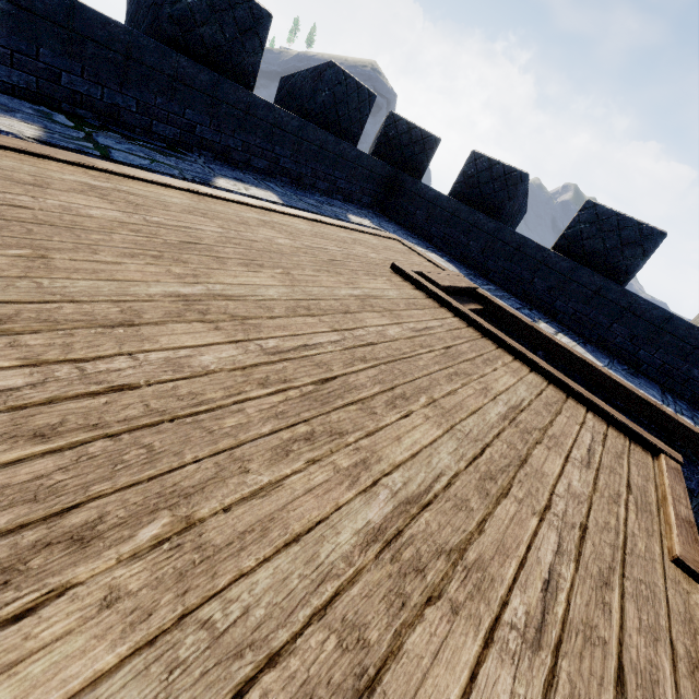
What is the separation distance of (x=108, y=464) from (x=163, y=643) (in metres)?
0.49

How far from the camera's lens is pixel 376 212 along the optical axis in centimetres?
841

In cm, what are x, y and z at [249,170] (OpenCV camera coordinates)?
(-163, -292, 571)

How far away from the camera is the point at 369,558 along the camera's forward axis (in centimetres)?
111

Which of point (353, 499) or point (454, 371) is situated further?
point (454, 371)

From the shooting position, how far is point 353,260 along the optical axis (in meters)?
3.96

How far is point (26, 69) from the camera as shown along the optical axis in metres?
3.53

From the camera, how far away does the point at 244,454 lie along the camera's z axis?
1.22m

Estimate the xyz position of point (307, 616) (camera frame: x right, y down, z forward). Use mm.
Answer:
(-109, 689, 902)

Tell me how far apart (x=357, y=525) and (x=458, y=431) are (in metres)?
0.96

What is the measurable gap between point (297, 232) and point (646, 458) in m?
3.86

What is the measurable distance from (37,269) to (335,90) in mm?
6373

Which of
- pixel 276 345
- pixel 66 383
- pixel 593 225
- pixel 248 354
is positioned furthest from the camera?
pixel 593 225

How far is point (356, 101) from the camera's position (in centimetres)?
659

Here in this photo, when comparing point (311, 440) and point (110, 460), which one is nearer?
point (110, 460)

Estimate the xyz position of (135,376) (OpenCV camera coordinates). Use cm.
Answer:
(-79, 10, 129)

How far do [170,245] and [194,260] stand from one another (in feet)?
0.67

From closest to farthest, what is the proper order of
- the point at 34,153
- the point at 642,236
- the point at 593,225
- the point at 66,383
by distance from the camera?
the point at 66,383 → the point at 34,153 → the point at 642,236 → the point at 593,225

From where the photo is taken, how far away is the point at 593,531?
172cm

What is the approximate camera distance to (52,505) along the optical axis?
86cm

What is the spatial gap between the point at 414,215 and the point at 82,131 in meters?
6.18

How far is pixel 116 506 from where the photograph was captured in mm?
918

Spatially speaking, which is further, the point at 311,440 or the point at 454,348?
the point at 454,348
